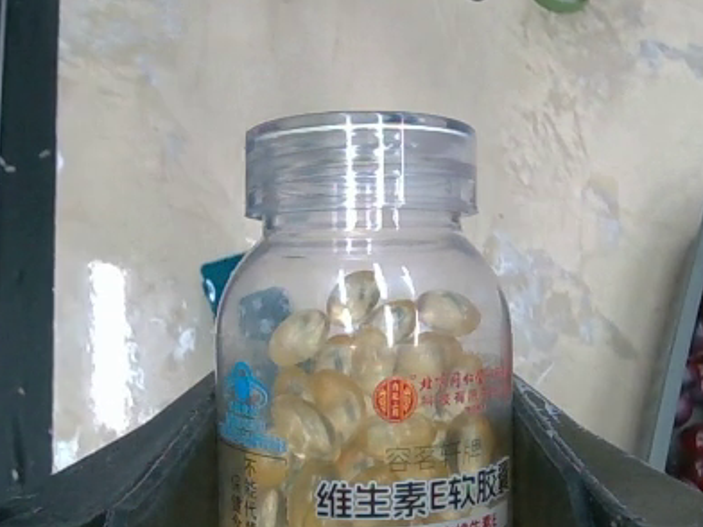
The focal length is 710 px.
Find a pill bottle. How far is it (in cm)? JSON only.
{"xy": [366, 330], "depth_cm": 10.2}
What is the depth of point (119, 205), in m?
0.426
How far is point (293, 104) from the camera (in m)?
0.467
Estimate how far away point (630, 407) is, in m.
0.415
